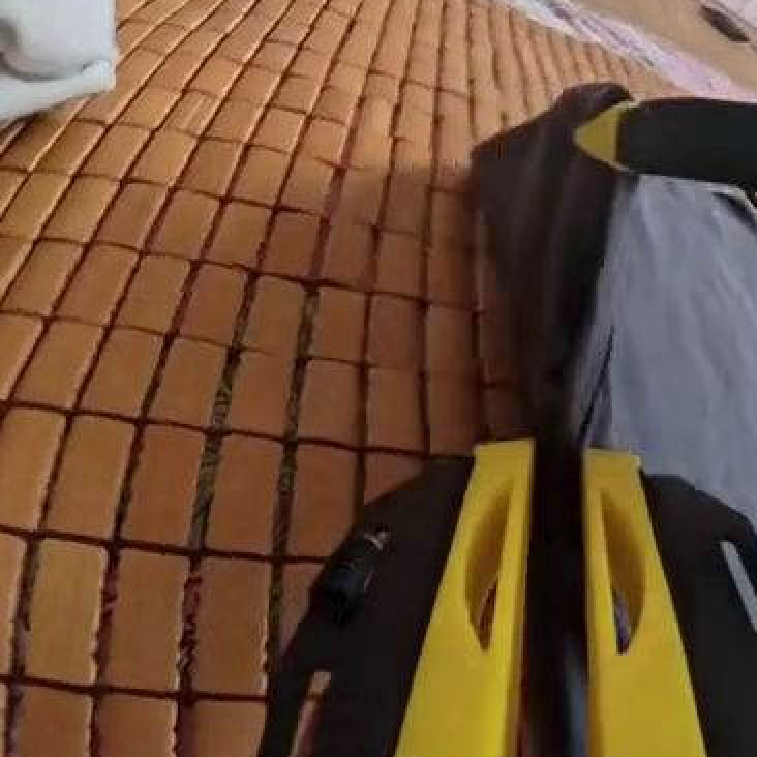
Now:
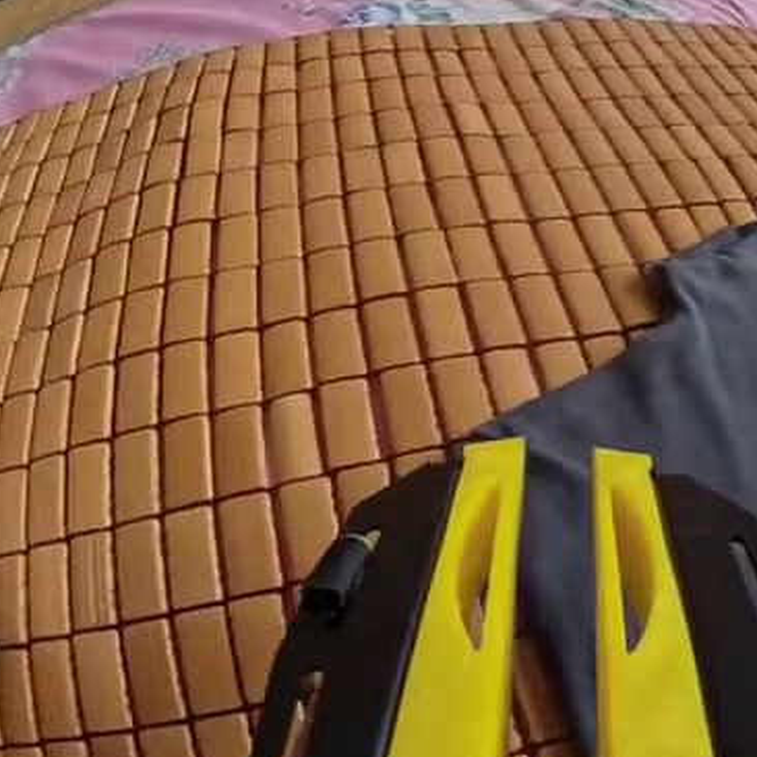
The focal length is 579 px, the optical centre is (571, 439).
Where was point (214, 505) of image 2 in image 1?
[309, 118]
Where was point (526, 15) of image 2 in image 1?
[578, 36]
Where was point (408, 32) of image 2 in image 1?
[499, 6]
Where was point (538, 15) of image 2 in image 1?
[587, 39]
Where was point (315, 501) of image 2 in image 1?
[381, 143]
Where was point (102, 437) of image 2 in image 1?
[240, 62]
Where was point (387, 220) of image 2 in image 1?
[466, 70]
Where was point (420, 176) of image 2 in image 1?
[491, 64]
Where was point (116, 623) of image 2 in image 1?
[202, 135]
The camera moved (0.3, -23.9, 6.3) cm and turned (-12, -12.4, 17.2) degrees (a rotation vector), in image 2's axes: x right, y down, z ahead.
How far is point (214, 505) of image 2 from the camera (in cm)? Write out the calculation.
Match in image 1: (309, 118)
Lens distortion: too large to triangulate
Depth by eye ≈ 23.0 cm
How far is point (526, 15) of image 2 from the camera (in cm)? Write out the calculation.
Match in image 1: (578, 36)
Lens distortion: too large to triangulate
Depth by eye ≈ 46.2 cm
